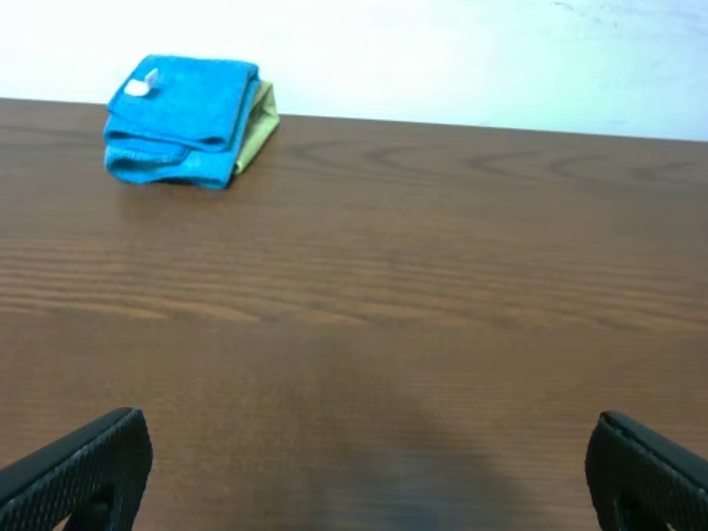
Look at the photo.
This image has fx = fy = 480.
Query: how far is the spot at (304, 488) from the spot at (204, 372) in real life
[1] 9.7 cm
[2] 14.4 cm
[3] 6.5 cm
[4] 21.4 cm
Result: 1
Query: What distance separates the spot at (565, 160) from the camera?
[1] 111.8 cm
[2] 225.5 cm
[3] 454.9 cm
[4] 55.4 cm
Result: 4
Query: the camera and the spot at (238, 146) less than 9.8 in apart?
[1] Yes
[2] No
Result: 2
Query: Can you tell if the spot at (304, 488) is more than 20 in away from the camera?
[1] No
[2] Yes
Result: 1
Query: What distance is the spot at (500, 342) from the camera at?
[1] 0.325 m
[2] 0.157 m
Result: 1
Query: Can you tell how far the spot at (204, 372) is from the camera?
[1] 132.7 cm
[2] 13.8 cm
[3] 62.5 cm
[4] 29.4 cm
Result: 4
